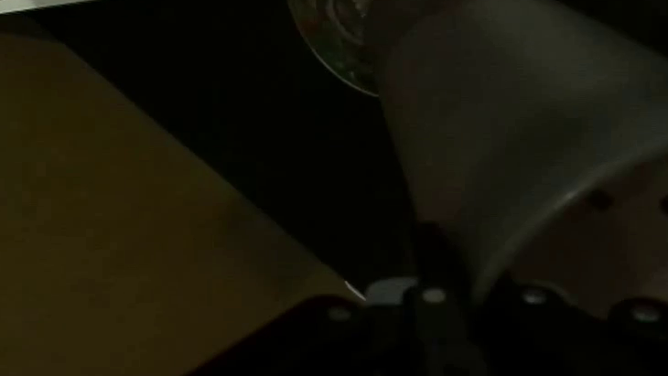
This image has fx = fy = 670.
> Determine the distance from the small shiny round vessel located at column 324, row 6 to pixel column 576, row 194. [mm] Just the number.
256
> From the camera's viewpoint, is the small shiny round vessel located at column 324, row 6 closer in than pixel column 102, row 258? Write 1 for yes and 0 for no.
1
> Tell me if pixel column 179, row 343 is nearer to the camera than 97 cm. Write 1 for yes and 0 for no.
1
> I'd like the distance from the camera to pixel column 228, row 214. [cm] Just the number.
54.1
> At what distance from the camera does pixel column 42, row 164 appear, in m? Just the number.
0.512
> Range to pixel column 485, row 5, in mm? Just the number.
201
